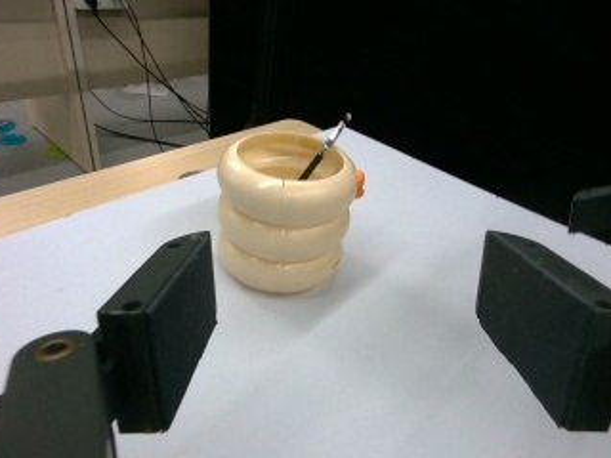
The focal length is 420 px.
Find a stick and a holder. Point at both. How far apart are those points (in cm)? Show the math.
Stick: at (323, 149), depth ~ 32.4 cm
Holder: at (285, 208), depth ~ 27.0 cm
Difference in the image plane ~ 5.5 cm
Depth difference = 32.4 - 27.0 = 5.4 cm
Straight-line distance = sqrt(difference in the image plane**2 + depth difference**2) = sqrt(5.5**2 + 5.4**2) = 7.7 cm
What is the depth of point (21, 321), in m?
0.269
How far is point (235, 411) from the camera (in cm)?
24.2
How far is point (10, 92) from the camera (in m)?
1.381
